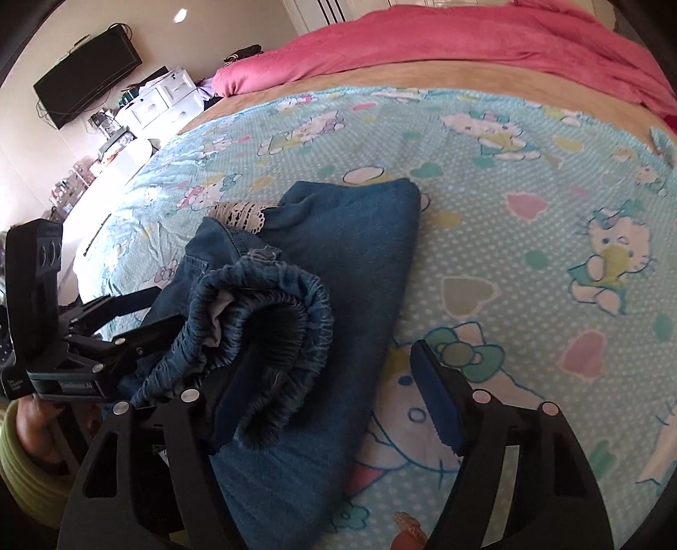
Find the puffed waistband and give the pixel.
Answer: (x=271, y=322)
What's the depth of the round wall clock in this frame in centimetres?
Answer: no round wall clock in view
